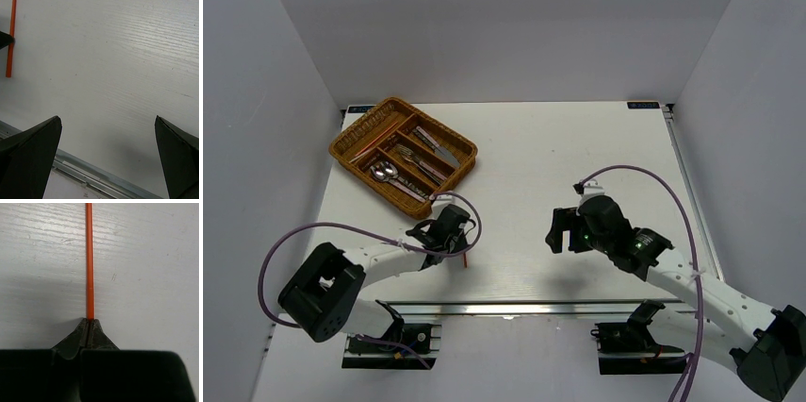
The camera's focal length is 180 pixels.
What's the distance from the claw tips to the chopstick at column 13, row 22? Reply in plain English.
The separation between the fingertips and the chopstick at column 13, row 22 measures 28.9 cm.

